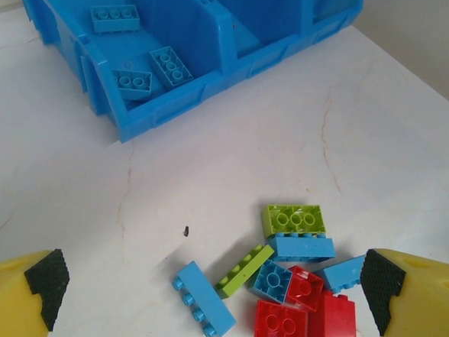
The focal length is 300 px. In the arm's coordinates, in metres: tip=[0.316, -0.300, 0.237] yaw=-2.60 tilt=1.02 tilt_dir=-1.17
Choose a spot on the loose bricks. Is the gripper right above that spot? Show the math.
Loose bricks: at (298, 246)
Spot straight below the gripper: (163, 314)
Gap right in the image ~ 0.129 m
Gap up in the image ~ 0.059 m
Image right, in the arm's axes = (cos(yaw), sin(yaw)) = (cos(-2.60), sin(-2.60)) = (-0.857, -0.516)
Image up, in the arm's axes = (-sin(yaw), cos(yaw)) = (0.516, -0.857)
Move = gap right * image right + gap up * image up = 0.129 * (-0.857, -0.516) + 0.059 * (0.516, -0.857) = (-0.080, -0.117) m
Goal = tip + move = (0.316, -0.300) + (-0.080, -0.117) = (0.236, -0.417) m
Distance to move = sqrt((-0.080)**2 + (-0.117)**2) = 0.142 m
Lined up (within 0.02 m)? 0.142 >= 0.02, so no
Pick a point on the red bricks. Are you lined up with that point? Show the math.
Red bricks: at (288, 324)
Spot straight below the gripper: (163, 314)
Gap right in the image ~ 0.113 m
Gap up in the image ~ -0.008 m
Image right, in the arm's axes = (cos(yaw), sin(yaw)) = (cos(-2.60), sin(-2.60)) = (-0.857, -0.516)
Image up, in the arm's axes = (-sin(yaw), cos(yaw)) = (0.516, -0.857)
Move = gap right * image right + gap up * image up = 0.113 * (-0.857, -0.516) + (-0.008) * (0.516, -0.857) = (-0.101, -0.051) m
Goal = tip + move = (0.316, -0.300) + (-0.101, -0.051) = (0.215, -0.351) m
Distance to move = sqrt((-0.101)**2 + (-0.051)**2) = 0.113 m
Lined up (within 0.02 m)? 0.113 >= 0.02, so no
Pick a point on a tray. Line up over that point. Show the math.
Tray: at (183, 108)
Spot straight below the gripper: (163, 314)
Gap right in the image ~ 0.007 m
Gap up in the image ~ 0.217 m
Image right, in the arm's axes = (cos(yaw), sin(yaw)) = (cos(-2.60), sin(-2.60)) = (-0.857, -0.516)
Image up, in the arm's axes = (-sin(yaw), cos(yaw)) = (0.516, -0.857)
Move = gap right * image right + gap up * image up = 0.007 * (-0.857, -0.516) + 0.217 * (0.516, -0.857) = (0.106, -0.190) m
Goal = tip + move = (0.316, -0.300) + (0.106, -0.190) = (0.422, -0.490) m
Distance to move = sqrt(0.106**2 + (-0.190)**2) = 0.218 m
Lined up before moving (within 0.02 m)? 0.218 >= 0.02, so no
